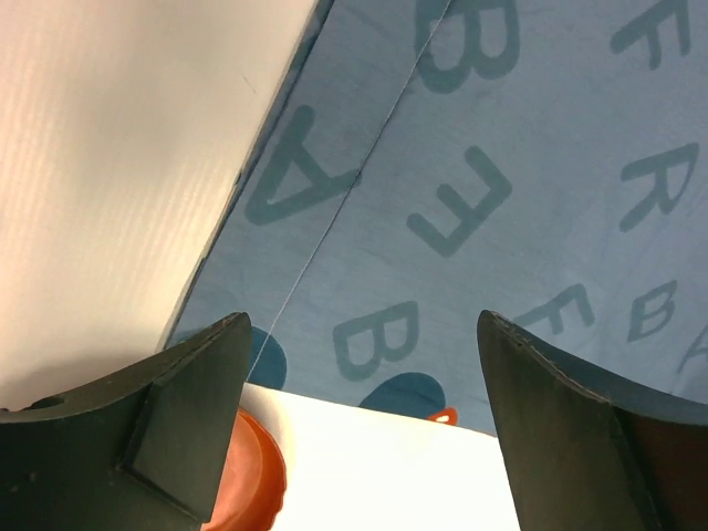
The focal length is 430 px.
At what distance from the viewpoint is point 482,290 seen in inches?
11.01

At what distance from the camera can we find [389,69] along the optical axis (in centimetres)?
20.4

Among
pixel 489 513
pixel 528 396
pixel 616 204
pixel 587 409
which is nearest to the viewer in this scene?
pixel 587 409

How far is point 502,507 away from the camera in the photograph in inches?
16.02

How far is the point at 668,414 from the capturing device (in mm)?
62

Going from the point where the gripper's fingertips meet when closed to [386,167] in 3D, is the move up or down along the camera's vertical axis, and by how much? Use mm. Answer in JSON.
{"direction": "up", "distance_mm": 70}

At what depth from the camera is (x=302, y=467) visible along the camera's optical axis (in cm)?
29.5

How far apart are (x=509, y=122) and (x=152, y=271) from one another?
0.201m

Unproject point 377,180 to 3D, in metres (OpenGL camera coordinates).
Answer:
(0.009, 0.044, -0.225)

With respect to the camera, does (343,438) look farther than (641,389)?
Yes

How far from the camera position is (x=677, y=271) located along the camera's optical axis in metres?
0.340

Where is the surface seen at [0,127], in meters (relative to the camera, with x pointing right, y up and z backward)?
(-0.139, 0.054, -0.165)

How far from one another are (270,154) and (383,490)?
0.271 meters

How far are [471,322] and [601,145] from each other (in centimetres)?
13.6

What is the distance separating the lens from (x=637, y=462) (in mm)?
61

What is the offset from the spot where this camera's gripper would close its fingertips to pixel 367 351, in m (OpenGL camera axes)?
(0.004, -0.034, -0.121)

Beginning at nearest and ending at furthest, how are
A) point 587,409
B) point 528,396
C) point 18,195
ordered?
point 587,409, point 528,396, point 18,195

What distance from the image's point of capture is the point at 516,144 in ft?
0.797

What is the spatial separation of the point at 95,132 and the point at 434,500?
36.0cm

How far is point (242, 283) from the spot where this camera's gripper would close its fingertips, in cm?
9.7

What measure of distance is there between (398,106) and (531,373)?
0.154 metres

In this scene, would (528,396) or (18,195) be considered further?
(18,195)

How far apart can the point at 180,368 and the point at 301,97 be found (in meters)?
0.143

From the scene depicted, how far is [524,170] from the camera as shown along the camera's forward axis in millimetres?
252

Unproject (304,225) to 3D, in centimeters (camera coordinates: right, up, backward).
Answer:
(-2.8, 2.1, -22.2)

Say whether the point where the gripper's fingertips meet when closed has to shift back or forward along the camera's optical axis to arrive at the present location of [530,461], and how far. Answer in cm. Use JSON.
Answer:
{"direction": "back", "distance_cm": 4.8}

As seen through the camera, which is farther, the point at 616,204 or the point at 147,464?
the point at 616,204
